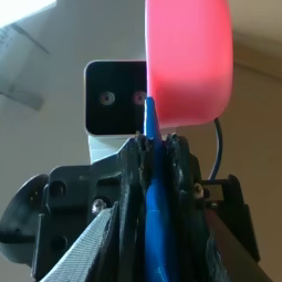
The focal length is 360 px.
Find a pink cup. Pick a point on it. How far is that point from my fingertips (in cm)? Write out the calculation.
Where the fingertips would meet: at (158, 225), depth ≈ 9.5 cm
Pink cup: at (189, 44), depth ≈ 14.2 cm
Ahead = object depth − fingertip depth = 14.2 − 9.5 = 4.7 cm
Right of the fingertips ≈ 1.2 cm
Down from the fingertips ≈ -5.4 cm
Total distance = √(ahead² + right² + down²) = √(4.7² + 1.2² + (-5.4)²) = 7.3 cm
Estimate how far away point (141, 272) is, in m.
0.077
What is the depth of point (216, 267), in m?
0.068
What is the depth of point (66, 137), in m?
2.270
